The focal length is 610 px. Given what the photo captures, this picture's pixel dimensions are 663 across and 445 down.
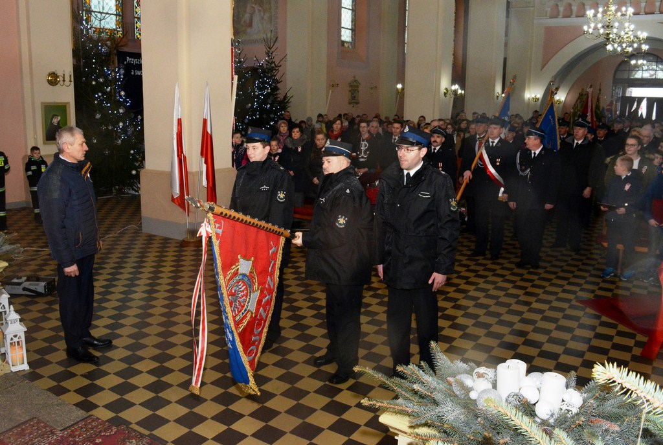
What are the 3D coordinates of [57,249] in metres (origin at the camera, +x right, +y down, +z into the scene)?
(-2.05, 0.20, 4.55)

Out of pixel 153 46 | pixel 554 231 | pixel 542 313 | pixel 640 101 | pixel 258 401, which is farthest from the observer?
pixel 640 101

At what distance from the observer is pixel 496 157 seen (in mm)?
8219

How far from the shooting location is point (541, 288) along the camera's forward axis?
7.18 m

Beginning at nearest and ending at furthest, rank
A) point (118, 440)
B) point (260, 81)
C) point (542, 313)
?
point (118, 440) → point (542, 313) → point (260, 81)

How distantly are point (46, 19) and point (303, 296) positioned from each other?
8219 mm

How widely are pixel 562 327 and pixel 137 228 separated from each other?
6.78m

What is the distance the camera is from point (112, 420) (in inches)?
158

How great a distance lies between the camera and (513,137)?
925 cm

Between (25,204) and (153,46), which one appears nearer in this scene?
(153,46)

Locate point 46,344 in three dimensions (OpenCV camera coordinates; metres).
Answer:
(-2.46, 1.06, 5.23)

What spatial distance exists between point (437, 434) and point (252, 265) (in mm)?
2474

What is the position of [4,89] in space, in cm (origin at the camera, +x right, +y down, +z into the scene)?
(-603, -246, 1119)

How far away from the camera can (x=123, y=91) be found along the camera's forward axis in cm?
1475

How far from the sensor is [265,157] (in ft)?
16.4

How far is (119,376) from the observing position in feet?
15.4

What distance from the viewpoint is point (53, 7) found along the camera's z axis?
450 inches

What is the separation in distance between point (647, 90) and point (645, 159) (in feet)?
82.4

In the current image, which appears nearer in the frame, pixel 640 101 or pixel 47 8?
pixel 47 8

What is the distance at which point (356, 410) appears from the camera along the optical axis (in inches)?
166

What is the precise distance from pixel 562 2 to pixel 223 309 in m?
23.0

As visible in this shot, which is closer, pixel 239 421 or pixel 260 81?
pixel 239 421

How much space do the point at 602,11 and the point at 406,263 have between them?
68.5ft
